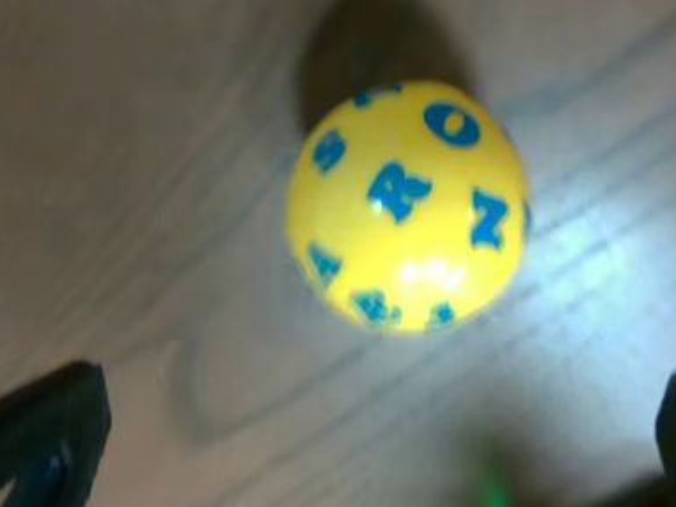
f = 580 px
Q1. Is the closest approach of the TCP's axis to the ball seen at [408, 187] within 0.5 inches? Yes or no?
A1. no

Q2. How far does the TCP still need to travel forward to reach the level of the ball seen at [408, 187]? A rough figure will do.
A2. Around 4 centimetres forward.

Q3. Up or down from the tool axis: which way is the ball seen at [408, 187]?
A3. Move up.

